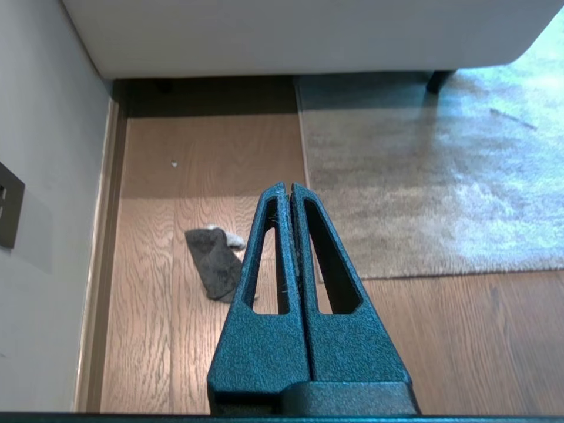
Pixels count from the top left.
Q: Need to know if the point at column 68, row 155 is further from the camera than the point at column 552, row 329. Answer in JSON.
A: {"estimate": false}
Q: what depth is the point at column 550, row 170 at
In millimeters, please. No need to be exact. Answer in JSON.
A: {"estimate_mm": 888}
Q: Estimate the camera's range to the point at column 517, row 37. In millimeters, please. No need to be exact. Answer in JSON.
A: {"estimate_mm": 741}
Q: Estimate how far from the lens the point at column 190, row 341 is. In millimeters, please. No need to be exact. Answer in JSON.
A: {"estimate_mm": 682}
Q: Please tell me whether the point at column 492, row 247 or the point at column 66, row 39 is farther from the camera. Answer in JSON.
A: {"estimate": "point at column 492, row 247"}
